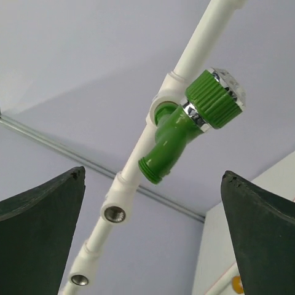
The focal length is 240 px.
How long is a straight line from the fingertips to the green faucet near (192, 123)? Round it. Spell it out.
two inches
